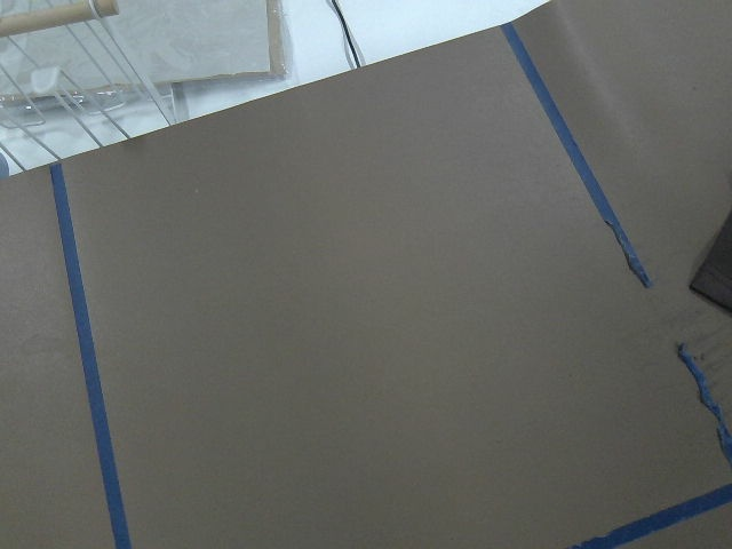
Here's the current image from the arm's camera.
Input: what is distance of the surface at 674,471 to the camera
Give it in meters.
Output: 0.354m
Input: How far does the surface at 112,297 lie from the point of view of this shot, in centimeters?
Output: 40.5cm
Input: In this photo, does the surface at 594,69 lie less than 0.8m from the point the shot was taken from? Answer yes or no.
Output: yes
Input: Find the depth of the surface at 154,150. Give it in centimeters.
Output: 44.3cm
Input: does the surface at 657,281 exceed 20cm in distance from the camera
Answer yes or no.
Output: yes
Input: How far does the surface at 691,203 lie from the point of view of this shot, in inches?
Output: 16.3in
